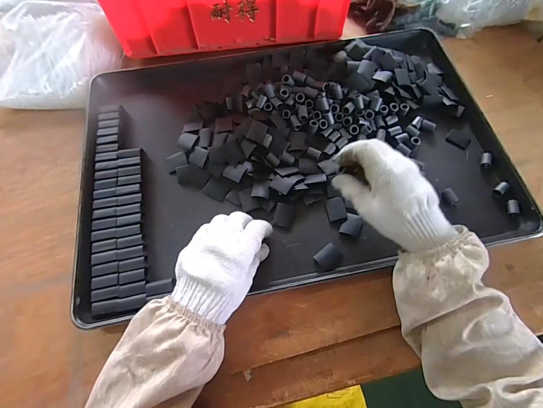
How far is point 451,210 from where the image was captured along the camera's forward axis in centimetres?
42.0

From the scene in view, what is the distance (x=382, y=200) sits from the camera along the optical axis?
316mm

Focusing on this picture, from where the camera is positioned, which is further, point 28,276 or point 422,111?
point 422,111

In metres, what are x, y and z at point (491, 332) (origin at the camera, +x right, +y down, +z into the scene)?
(0.224, 0.130, 0.303)

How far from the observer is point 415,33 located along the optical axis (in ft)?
1.78

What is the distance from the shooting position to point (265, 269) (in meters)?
0.40

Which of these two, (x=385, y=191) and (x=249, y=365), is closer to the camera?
(x=385, y=191)

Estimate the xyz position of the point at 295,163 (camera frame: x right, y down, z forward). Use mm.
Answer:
(36, -59, 446)

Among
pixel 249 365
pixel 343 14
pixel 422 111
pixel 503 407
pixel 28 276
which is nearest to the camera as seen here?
pixel 503 407

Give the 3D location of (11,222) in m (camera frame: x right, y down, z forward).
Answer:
(-0.356, 0.025, 0.436)

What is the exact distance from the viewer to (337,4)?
0.51 metres

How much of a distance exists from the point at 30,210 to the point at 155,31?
33.2 centimetres

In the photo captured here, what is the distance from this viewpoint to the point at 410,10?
54.6 centimetres

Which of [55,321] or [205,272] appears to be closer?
[205,272]

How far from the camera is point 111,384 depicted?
0.949 feet

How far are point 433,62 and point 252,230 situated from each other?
457mm

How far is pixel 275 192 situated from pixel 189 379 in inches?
9.40

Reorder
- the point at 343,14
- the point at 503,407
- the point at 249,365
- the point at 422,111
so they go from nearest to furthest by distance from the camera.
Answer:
the point at 503,407 < the point at 249,365 < the point at 422,111 < the point at 343,14

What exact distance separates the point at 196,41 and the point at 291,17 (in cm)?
16.7

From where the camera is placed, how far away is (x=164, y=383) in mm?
270

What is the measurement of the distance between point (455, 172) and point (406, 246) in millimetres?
203

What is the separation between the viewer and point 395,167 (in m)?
0.31

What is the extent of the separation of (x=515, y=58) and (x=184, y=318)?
0.69 m
